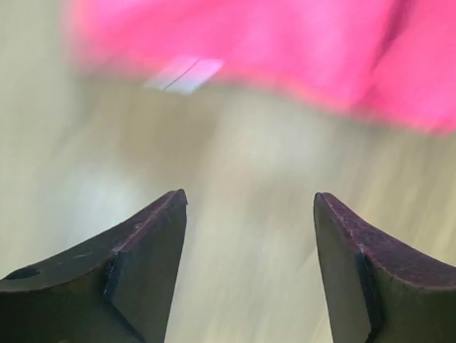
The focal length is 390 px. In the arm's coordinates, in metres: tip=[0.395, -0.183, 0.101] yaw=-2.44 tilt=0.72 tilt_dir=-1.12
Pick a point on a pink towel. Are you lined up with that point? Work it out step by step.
Pink towel: at (351, 11)
Going straight down, the gripper lands at: (225, 157)
Error right in the picture ~ 0.074 m
Error up in the picture ~ 0.083 m
Picture right, in the arm's axes = (cos(yaw), sin(yaw)) = (cos(-2.44), sin(-2.44)) = (-0.764, -0.645)
Picture up, in the arm's axes = (-sin(yaw), cos(yaw)) = (0.645, -0.764)
Move = error right * picture right + error up * picture up = 0.074 * (-0.764, -0.645) + 0.083 * (0.645, -0.764) = (-0.003, -0.111) m
Goal = tip + move = (0.395, -0.183) + (-0.003, -0.111) = (0.392, -0.294) m
Length of the move = sqrt((-0.003)**2 + (-0.111)**2) = 0.111 m
Lined up (within 0.02 m)? 0.111 >= 0.02, so no
